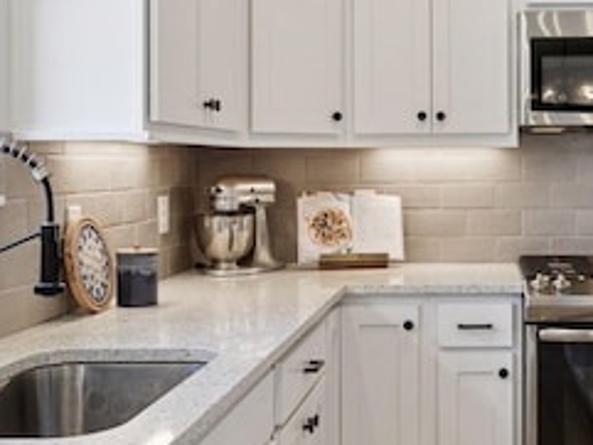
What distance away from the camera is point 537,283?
2.94 m

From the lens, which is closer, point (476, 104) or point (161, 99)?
point (161, 99)

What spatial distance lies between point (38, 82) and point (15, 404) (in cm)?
77

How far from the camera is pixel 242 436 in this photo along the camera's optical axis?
74.5 inches

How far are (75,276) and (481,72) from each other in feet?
5.03

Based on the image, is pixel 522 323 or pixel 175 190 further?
pixel 175 190

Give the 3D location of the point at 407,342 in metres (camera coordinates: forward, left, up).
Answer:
(3.02, -0.36, -0.39)

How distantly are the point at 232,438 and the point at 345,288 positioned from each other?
121 cm

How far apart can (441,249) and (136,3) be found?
170cm

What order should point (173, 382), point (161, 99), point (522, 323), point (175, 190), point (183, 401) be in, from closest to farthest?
1. point (183, 401)
2. point (173, 382)
3. point (161, 99)
4. point (522, 323)
5. point (175, 190)

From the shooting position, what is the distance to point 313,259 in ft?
11.6

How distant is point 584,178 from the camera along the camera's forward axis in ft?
11.3

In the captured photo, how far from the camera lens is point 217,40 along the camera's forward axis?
9.28 feet

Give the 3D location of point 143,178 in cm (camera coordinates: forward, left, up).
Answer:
(313, 47, 15)

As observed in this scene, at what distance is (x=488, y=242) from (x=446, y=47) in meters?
0.80

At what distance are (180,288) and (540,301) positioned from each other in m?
1.13

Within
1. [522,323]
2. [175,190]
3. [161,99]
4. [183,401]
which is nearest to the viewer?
[183,401]

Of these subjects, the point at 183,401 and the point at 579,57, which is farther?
the point at 579,57

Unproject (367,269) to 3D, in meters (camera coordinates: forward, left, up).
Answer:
(3.40, -0.27, -0.17)

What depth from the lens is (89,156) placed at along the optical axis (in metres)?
2.72

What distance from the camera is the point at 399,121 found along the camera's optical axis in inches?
128

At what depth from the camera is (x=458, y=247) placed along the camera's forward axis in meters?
3.55

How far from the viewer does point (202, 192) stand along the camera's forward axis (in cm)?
376
